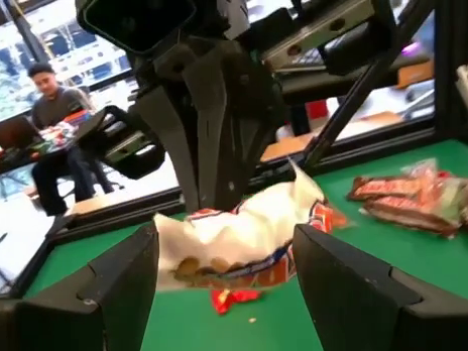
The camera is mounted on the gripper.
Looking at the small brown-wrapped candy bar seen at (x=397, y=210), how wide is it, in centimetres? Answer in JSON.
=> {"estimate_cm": 3.1}
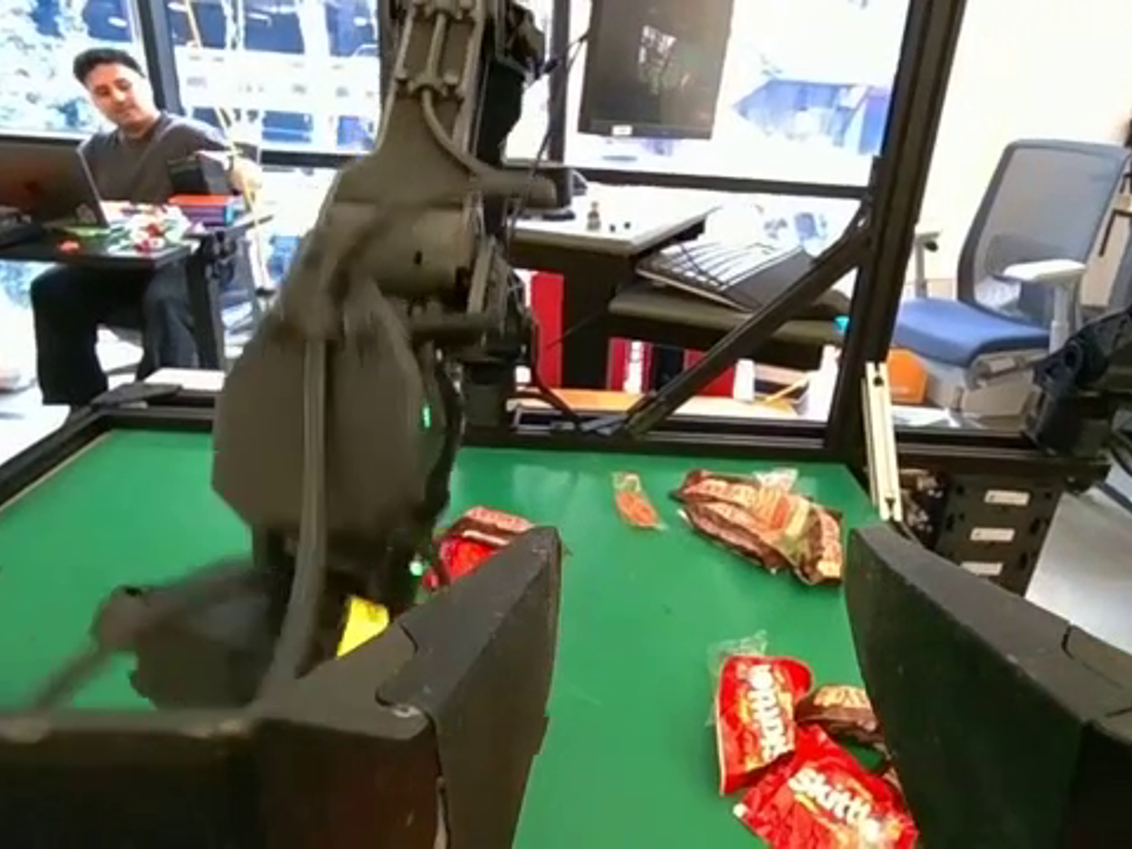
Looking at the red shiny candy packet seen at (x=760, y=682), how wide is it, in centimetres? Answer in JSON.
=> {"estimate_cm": 4.0}
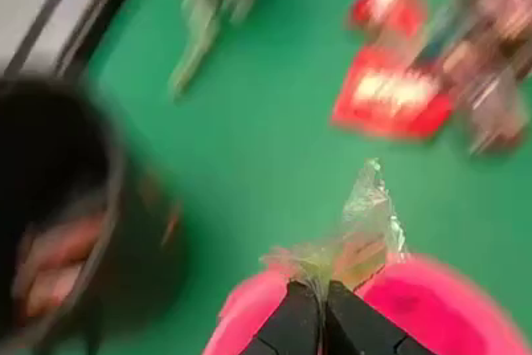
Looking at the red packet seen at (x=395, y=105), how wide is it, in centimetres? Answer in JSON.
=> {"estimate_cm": 8.5}
